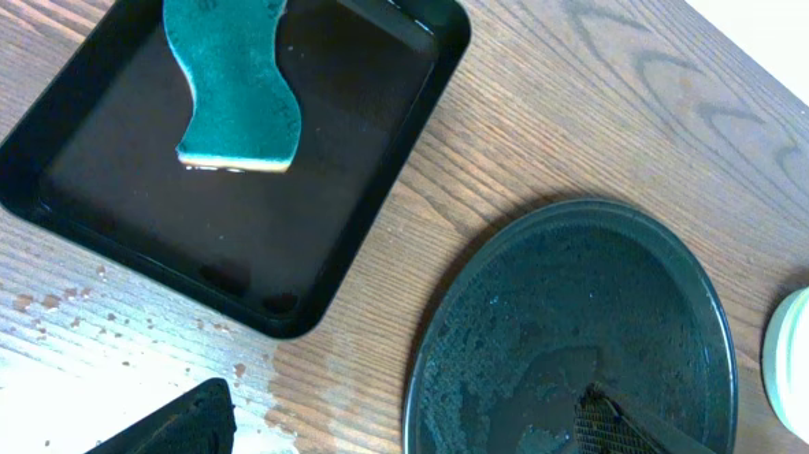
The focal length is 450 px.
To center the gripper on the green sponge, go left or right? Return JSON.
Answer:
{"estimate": "left"}
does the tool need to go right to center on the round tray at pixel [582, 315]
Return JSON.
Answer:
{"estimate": true}
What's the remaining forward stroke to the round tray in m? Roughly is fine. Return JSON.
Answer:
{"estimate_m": 0.26}
